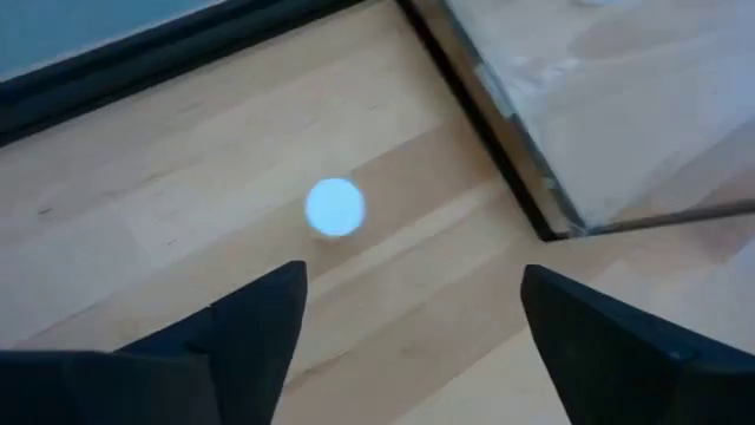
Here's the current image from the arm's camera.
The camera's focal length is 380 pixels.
Looking down the gripper's axis, the fingertips are behind the small white-capped bottle by 3 in.
In this image, the small white-capped bottle sits on the gripper's left.
